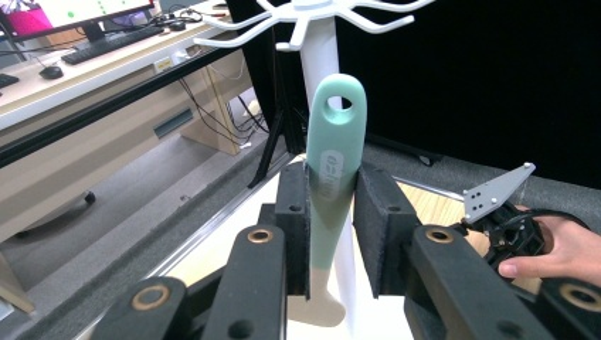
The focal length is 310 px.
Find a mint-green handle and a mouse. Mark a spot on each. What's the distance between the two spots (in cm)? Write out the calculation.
Mint-green handle: at (336, 123), depth: about 9.2 cm
Mouse: at (51, 74), depth: about 114.1 cm
Gap in the image plane: about 100.4 cm
Depth gap = 114.1 - 9.2 = 104.9 cm
Total distance = sqrt(gap in the image plane^2 + depth gap^2) = sqrt(100.4^2 + 104.9^2) = 145.2 cm
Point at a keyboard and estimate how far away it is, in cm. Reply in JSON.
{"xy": [101, 47], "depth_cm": 135.6}
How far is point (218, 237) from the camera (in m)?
0.591
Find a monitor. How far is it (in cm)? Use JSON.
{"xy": [31, 17], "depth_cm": 124.9}
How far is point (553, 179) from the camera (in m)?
1.194
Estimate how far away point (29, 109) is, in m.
1.026
